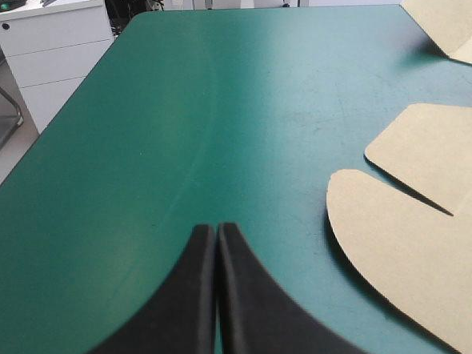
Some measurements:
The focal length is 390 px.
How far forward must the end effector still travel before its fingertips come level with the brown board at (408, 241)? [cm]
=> 16.2
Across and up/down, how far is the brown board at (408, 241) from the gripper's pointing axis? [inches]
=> 6.0 right / 4.1 down
